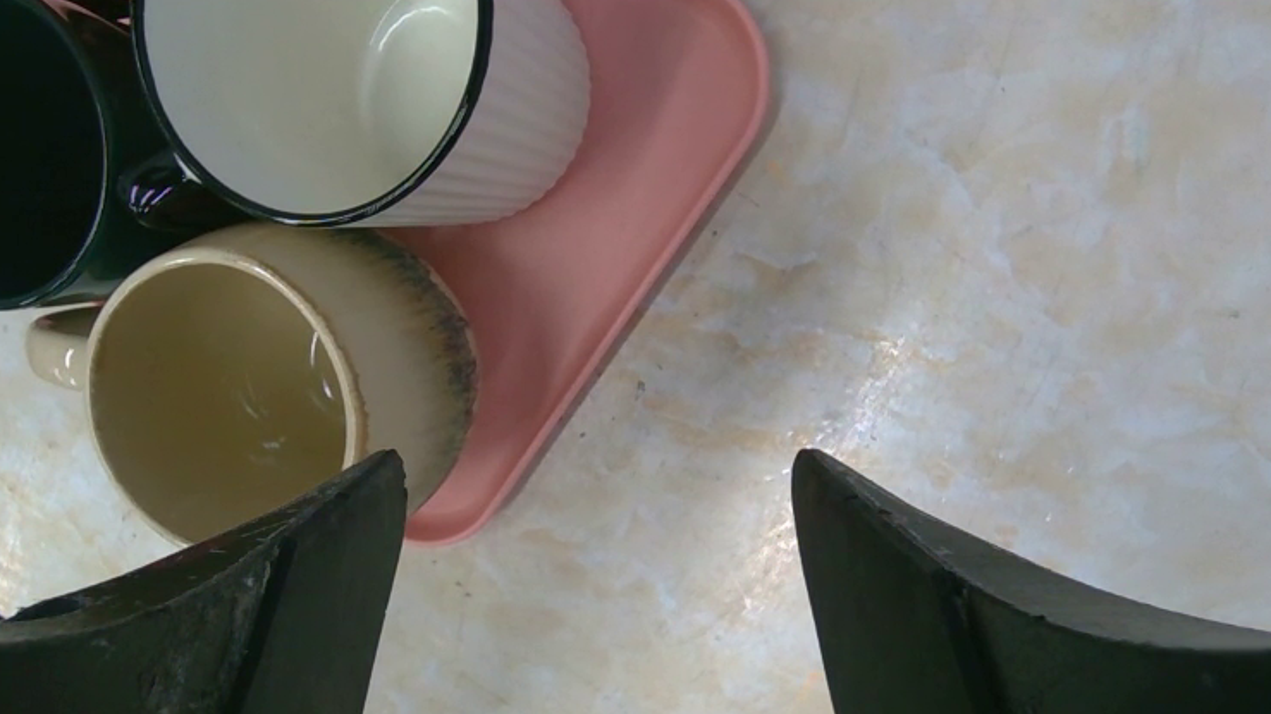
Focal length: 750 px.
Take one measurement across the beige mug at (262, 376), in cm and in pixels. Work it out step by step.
Actual span: about 10.5 cm
Edges: (87, 402), (470, 347)
Apparent span = sqrt((470 - 87)^2 + (402 - 347)^2) = 387 px
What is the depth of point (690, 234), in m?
0.25
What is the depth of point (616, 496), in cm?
27.1
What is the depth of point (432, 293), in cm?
21.8
